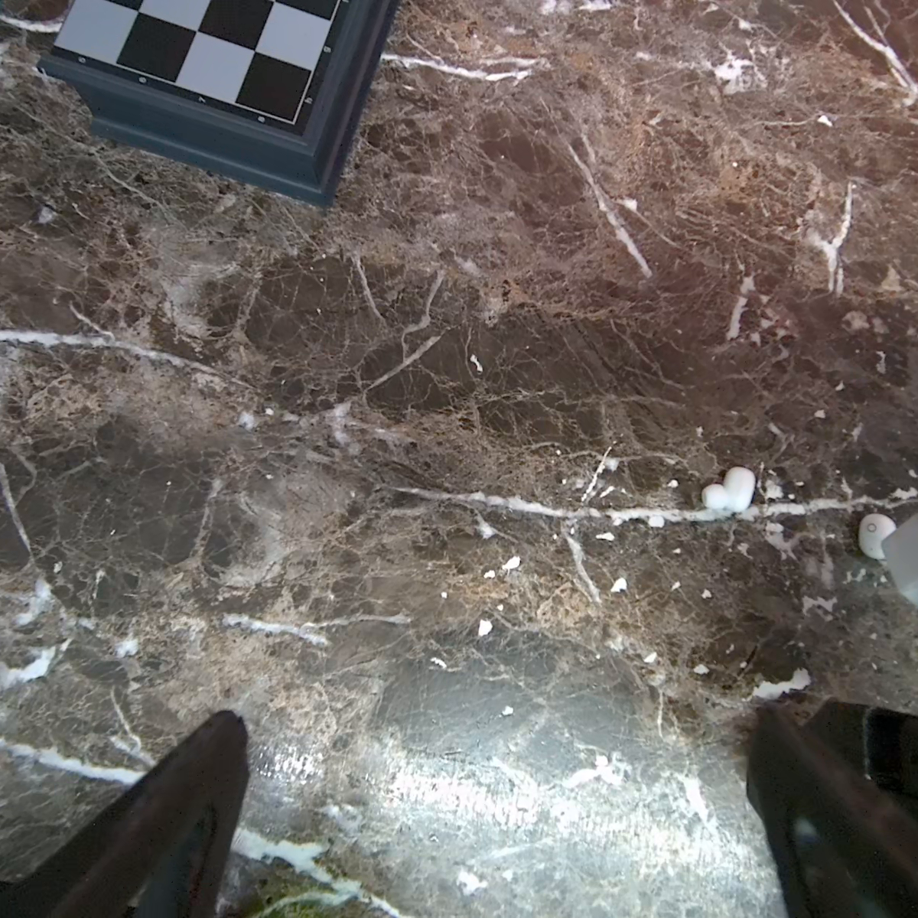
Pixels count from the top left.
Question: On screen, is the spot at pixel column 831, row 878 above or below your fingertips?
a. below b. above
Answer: a

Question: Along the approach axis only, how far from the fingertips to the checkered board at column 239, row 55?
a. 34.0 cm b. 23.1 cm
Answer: b

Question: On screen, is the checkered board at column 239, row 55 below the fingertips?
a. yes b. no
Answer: b

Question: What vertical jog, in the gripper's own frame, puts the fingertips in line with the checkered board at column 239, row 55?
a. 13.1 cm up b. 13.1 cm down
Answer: a

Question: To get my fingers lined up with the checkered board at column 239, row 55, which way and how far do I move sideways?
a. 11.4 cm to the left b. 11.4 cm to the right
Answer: a

